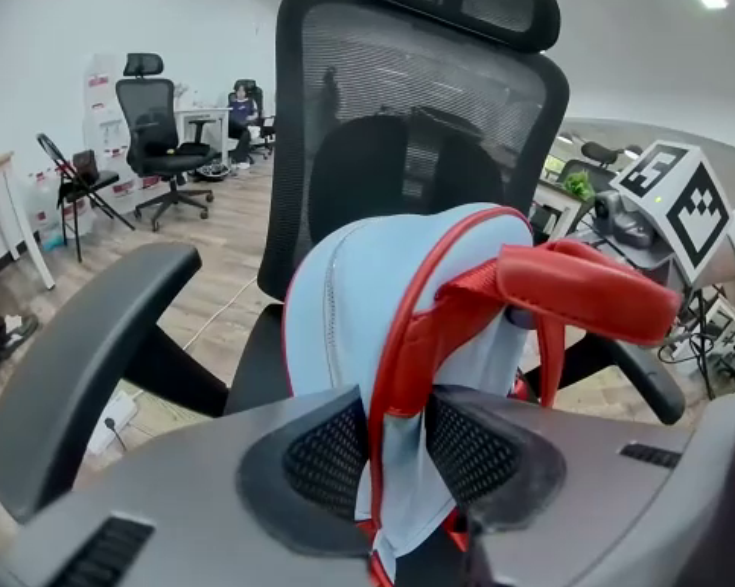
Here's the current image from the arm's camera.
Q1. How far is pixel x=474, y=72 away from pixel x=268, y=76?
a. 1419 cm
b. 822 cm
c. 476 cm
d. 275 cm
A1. c

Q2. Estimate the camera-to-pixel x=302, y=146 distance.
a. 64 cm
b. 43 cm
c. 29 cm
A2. c

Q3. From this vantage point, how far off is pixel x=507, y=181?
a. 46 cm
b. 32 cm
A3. b

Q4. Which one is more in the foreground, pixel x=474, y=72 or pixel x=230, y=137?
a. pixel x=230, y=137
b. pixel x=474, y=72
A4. b

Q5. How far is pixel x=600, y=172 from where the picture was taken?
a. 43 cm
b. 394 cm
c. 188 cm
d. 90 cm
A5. d

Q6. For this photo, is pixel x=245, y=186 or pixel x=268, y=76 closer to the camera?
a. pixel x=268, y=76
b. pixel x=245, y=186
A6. b

